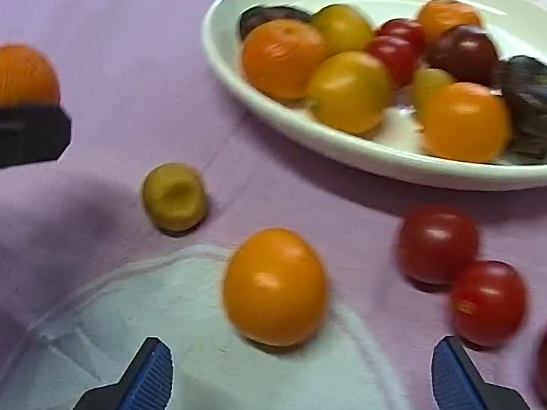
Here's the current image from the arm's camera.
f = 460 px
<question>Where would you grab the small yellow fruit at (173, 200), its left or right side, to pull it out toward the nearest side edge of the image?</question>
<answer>left</answer>
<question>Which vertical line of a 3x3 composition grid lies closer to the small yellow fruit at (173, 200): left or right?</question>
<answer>left</answer>
